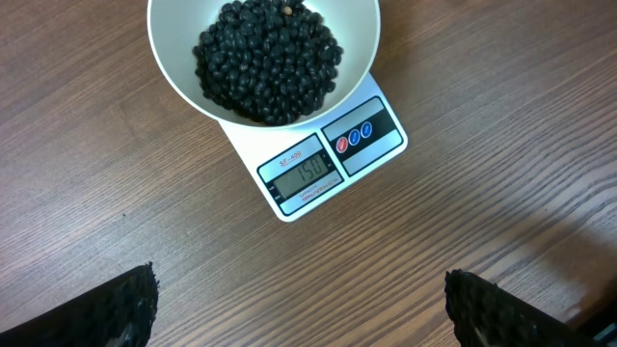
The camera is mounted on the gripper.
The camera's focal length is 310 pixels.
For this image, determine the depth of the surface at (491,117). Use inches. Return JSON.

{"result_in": 13.5}

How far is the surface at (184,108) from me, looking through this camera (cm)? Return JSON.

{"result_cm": 31.9}

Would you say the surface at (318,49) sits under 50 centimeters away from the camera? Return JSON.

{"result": true}

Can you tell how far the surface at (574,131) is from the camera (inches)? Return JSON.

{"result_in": 13.7}

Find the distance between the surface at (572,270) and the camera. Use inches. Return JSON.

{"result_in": 13.3}

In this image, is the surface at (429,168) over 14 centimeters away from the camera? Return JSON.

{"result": true}

